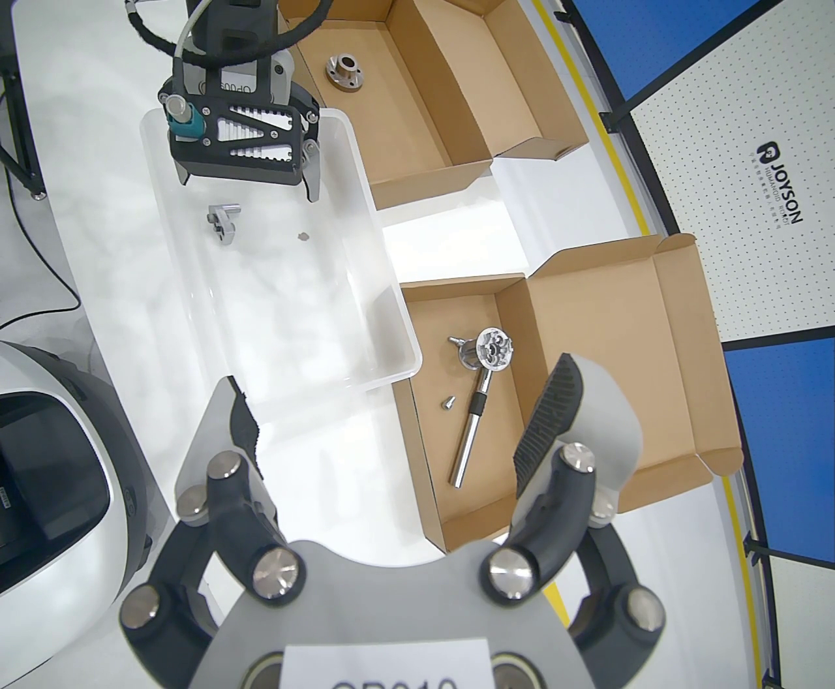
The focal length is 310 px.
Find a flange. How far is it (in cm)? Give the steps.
Location: (343, 70)
Endpoints: (335, 56), (354, 91)
Span in the image = √((354 - 335)² + (91 - 56)²) = 40 px
Actual span ≈ 5.4 cm
Distance = focal length · actual span / span in the image = 310 · 5.4 / 40 = 41.9 cm
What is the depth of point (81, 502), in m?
0.502
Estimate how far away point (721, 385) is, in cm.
42.1
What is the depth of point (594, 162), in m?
1.426
